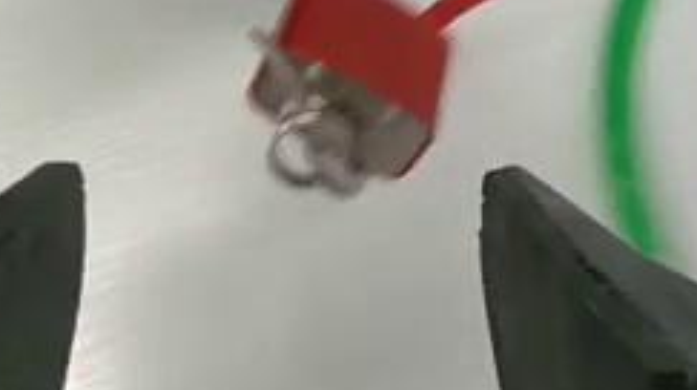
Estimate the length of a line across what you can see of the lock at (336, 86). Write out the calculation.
Physical size: about 3.6 cm
Opposite edges: (253, 37), (428, 141)
Apparent size = sqrt((428 - 253)^2 + (141 - 37)^2) = 204 px
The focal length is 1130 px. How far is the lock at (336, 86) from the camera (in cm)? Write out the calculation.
Distance = focal length * physical size / apparent size = 1130 * 3.6 / 204 = 19.9 cm
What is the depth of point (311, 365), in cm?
35.0
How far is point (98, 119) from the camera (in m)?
0.363
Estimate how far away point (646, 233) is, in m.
0.366
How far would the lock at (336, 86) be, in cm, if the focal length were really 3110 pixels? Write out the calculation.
Distance = focal length * physical size / apparent size = 3110 * 3.6 / 204 = 54.9 cm
